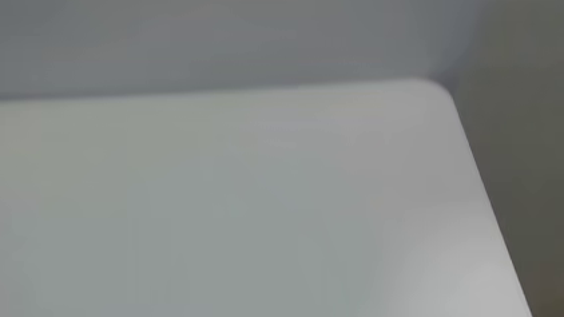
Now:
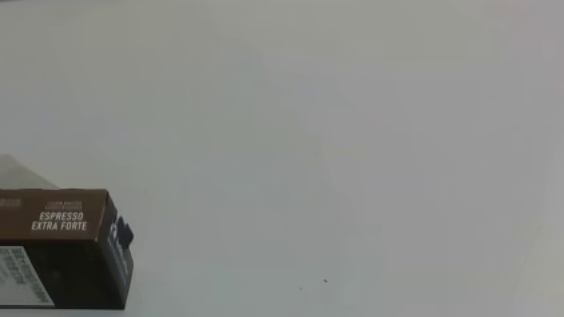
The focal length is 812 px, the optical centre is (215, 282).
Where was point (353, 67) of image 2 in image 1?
[207, 195]
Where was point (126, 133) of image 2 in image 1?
[1, 251]
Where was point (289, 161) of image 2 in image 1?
[148, 284]
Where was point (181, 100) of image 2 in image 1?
[53, 220]
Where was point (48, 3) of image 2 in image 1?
out of view
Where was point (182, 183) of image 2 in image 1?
[52, 303]
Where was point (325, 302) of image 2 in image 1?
out of view
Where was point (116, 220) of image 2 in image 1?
out of view
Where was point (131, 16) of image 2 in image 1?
[9, 132]
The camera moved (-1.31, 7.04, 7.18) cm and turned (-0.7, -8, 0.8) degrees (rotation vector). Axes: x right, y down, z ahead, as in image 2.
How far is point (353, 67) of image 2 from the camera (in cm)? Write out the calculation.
Match in image 1: (207, 195)
Lens distortion: small
Corrected for the turn = (207, 195) rotated by (0.7, 8, -0.8) degrees = (320, 183)
Shift in y = 183 − 67 = 116 px
Pixels from centre = 183 − 282 = -99 px
Depth = (focal length × move down − pixels from centre × move ahead) ÷ shift = (812 × 7.04 − (-99) × 7.18) ÷ 116 = (5716.48 − (-710.82)) ÷ 116 = 6427.3 ÷ 116 = 55.4 cm
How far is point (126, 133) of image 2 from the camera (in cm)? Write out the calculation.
Match in image 1: (1, 251)
Lens distortion: small
Corrected for the turn = (1, 251) rotated by (0.7, 8, -0.8) degrees = (118, 244)
Shift in y = 244 − 133 = 111 px
Pixels from centre = 244 − 282 = -38 px
Depth = (focal length × move down − pixels from centre × move ahead) ÷ shift = (812 × 7.04 − (-38) × 7.18) ÷ 111 = (5716.48 − (-272.84)) ÷ 111 = 5989.32 ÷ 111 = 54.0 cm
